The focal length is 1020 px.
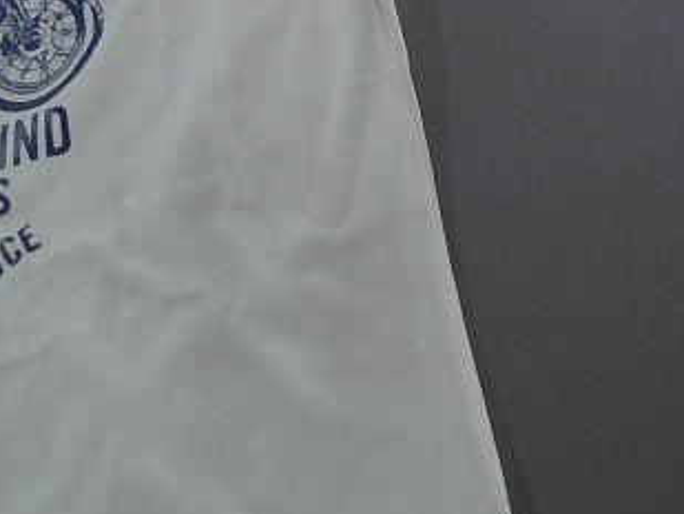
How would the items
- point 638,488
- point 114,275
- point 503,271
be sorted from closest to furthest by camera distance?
point 638,488, point 503,271, point 114,275

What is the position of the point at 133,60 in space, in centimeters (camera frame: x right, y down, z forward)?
(-6.7, -6.4, 34.3)

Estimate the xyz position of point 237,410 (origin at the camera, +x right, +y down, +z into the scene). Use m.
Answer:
(-0.028, 0.043, 0.297)

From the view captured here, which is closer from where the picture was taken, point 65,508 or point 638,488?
point 638,488

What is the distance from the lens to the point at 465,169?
29.9cm

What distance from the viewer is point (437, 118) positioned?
0.307 metres

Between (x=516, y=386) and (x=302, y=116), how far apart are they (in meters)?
0.107

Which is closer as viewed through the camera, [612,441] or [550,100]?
[612,441]

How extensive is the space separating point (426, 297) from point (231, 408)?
63 mm

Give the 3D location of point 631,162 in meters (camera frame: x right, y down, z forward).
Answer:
(0.083, -0.027, 0.284)

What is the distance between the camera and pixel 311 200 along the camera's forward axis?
1.016 ft

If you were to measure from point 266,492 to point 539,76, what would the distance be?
14.2 centimetres

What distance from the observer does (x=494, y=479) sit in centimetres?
27.0

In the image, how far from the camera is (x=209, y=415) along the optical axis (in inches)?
11.80

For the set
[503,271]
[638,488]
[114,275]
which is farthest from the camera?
[114,275]

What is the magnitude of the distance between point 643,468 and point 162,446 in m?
0.133

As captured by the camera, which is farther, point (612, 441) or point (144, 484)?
point (144, 484)

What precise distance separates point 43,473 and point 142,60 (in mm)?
131

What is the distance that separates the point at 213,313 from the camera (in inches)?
12.13

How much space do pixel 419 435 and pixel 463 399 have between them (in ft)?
0.050

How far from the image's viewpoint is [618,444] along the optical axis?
265 millimetres

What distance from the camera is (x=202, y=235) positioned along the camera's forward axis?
31.7 centimetres

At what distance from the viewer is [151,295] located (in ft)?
1.037
